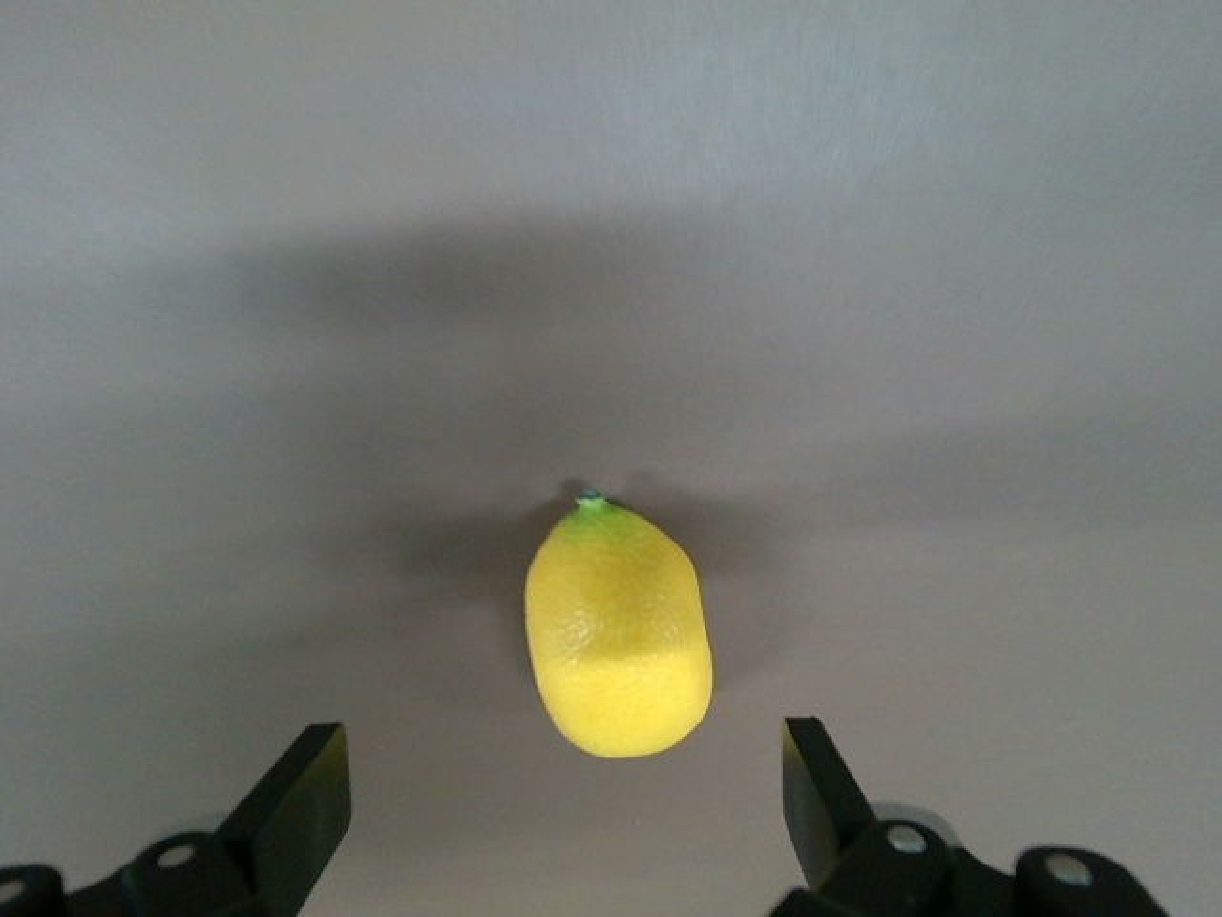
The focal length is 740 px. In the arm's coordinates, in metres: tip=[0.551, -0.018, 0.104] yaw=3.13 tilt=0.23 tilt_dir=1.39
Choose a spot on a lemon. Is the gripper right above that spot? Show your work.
Lemon: pixel (615, 629)
Where the gripper would land: (584, 601)
Gap right in the picture ≈ 0.009 m
Gap up in the picture ≈ -0.007 m
Picture right, in the arm's axes = (cos(yaw), sin(yaw)) = (cos(3.13), sin(3.13)) = (-1.000, 0.012)
Picture up, in the arm's axes = (-sin(yaw), cos(yaw)) = (-0.012, -1.000)
Move = gap right * picture right + gap up * picture up = 0.009 * (-1.000, 0.012) + (-0.007) * (-0.012, -1.000) = (-0.009, 0.007) m
Goal = tip + move = (0.551, -0.018) + (-0.009, 0.007) = (0.542, -0.011) m
Distance to move = sqrt((-0.009)^2 + 0.007^2) = 0.011 m
Lined up (within 0.02 m)? 0.011 < 0.02, so yes
